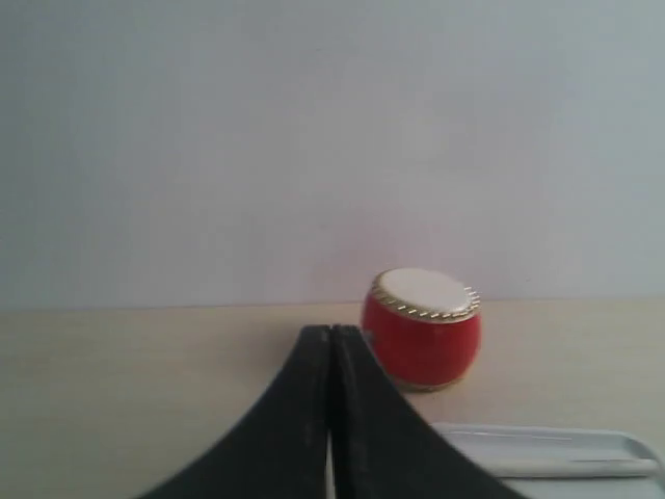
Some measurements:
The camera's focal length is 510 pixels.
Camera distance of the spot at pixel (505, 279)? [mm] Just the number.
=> 812
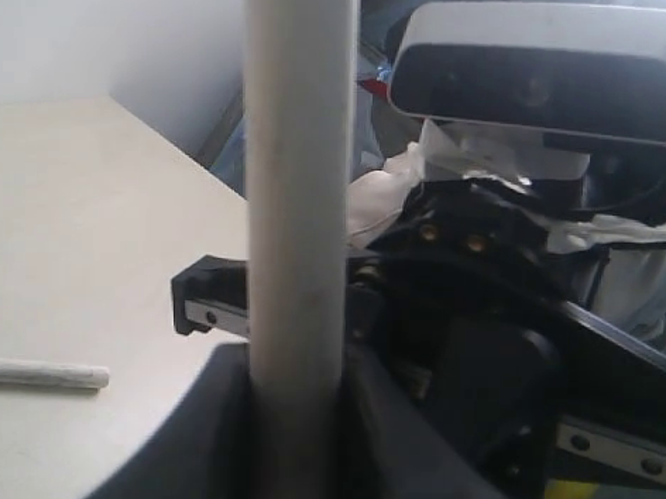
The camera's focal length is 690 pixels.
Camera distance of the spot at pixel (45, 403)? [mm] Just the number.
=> 435
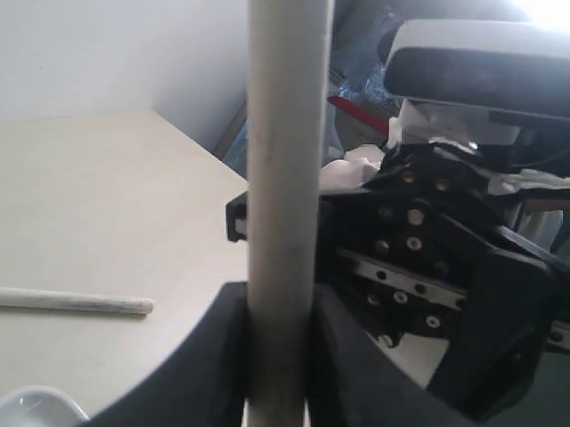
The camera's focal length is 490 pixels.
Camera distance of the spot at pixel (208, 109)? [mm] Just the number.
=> 1251
